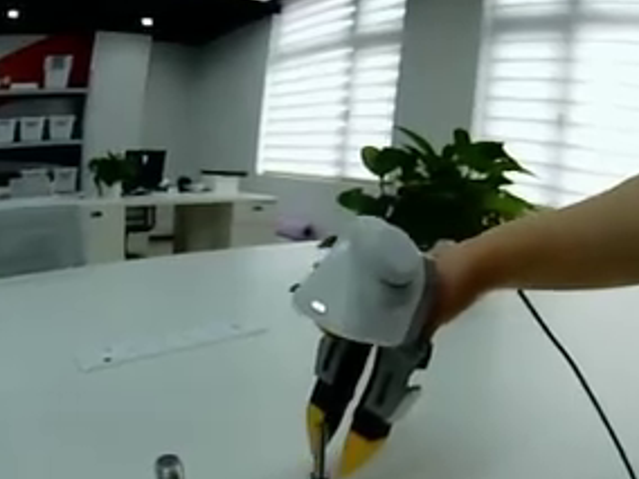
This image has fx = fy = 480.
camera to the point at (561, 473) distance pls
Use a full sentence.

Measured from the camera, the point at (561, 473) is 37.3 cm away.

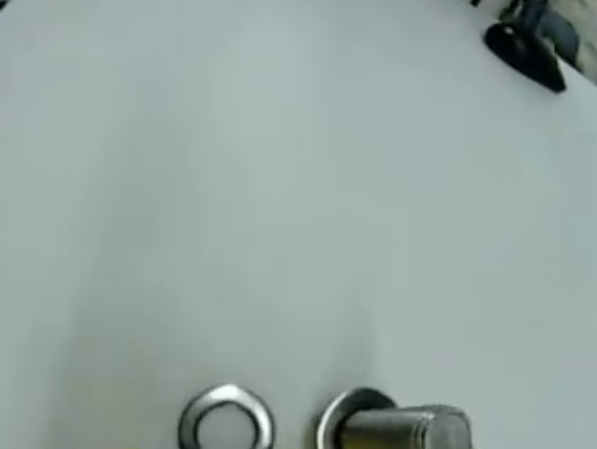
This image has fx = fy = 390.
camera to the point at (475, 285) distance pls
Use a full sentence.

Measured from the camera, the point at (475, 285) is 18.8 cm away.

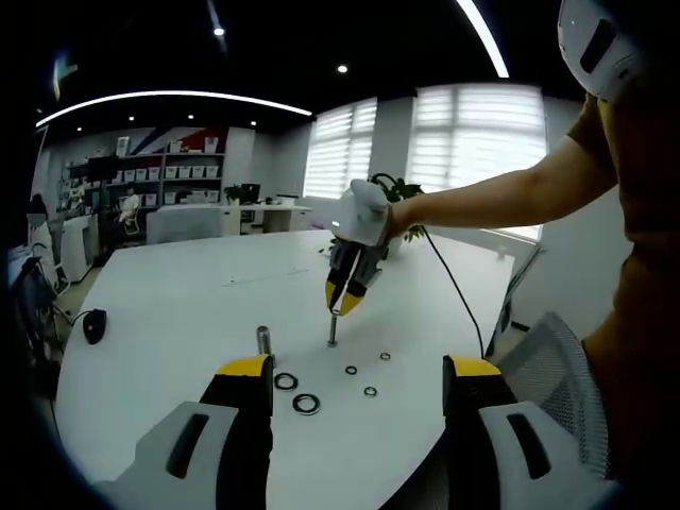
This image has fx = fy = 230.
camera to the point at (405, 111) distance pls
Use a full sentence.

Measured from the camera, the point at (405, 111) is 239.5 cm away.

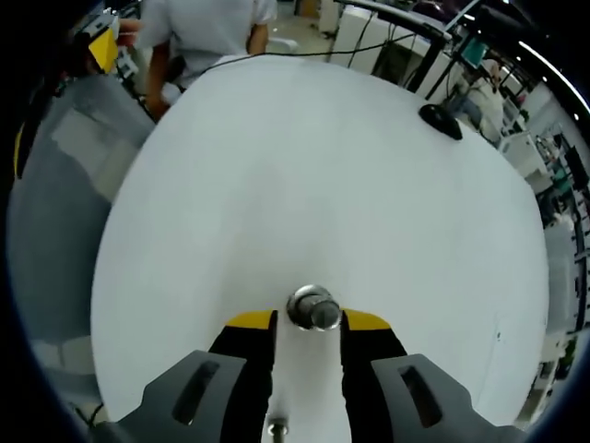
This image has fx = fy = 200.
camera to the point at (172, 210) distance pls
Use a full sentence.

Measured from the camera, the point at (172, 210) is 16.9 cm away.

